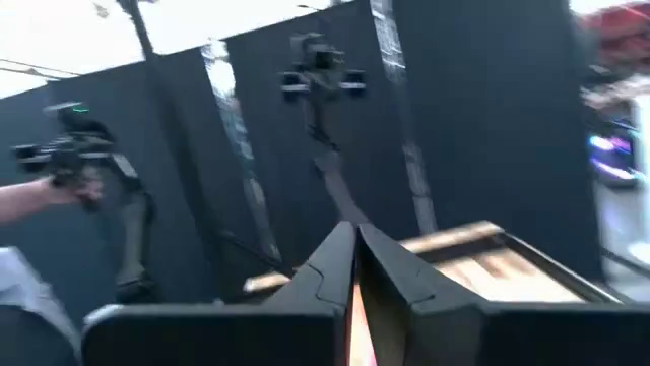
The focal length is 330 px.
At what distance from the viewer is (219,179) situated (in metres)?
1.303

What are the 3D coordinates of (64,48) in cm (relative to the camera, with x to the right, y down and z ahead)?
(-103.5, -54.2, 130.2)

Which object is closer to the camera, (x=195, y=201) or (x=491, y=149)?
(x=195, y=201)

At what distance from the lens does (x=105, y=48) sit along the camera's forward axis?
1.297 m

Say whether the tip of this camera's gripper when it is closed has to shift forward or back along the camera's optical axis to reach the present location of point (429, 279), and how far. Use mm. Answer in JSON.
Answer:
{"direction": "back", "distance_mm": 42}

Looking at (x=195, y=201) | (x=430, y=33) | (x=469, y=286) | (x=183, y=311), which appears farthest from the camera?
(x=430, y=33)

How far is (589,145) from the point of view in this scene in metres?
1.164

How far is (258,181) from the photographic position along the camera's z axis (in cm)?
129.0

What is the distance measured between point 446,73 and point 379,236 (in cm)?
120.5

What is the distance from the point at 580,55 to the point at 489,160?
447 millimetres

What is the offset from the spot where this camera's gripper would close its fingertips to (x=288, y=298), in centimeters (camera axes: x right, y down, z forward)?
(-1.7, 0.2, -4.9)

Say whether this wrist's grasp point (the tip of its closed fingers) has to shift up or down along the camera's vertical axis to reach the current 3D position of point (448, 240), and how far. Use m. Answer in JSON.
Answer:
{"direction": "down", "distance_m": 0.123}

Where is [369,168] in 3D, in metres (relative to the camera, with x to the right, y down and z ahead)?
(0.169, -0.059, 1.226)

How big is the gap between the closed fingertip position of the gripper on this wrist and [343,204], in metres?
0.766

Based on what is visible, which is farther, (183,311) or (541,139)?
(541,139)

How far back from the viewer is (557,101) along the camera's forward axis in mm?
1139

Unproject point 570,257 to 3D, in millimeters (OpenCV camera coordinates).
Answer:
(919, 274, 1214)

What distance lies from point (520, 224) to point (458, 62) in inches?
24.95

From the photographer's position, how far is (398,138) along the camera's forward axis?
3.966ft

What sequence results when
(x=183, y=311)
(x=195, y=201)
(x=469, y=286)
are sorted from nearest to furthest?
(x=183, y=311) → (x=469, y=286) → (x=195, y=201)

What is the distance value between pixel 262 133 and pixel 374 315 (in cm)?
121.9

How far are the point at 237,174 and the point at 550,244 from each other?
1.217 m

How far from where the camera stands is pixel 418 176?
3.995 ft

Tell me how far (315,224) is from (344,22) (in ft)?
2.432

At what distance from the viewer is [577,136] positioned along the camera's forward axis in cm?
116.0

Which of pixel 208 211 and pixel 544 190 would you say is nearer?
pixel 208 211

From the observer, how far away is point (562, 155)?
117.4 cm
